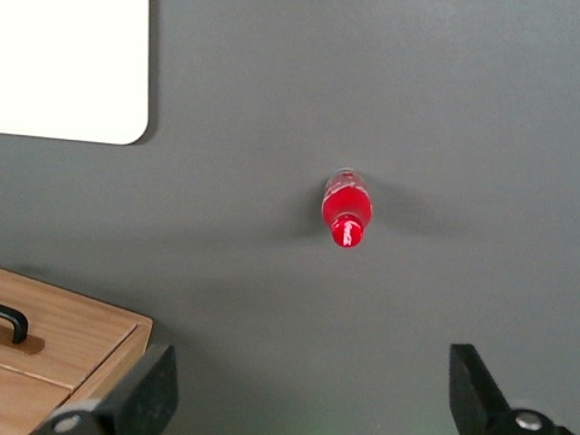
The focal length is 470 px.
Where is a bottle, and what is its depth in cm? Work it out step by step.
Position in the image: (346, 207)
Endpoints: (322, 208), (371, 208)
Apparent size = 371 − 322 = 49 px
Physical size ≈ 4.9 cm
Depth = focal length × physical size ÷ apparent size = 470 × 4.9 ÷ 49 = 47.0 cm
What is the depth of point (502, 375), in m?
0.637
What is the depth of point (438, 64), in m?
0.548
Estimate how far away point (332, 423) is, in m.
0.656
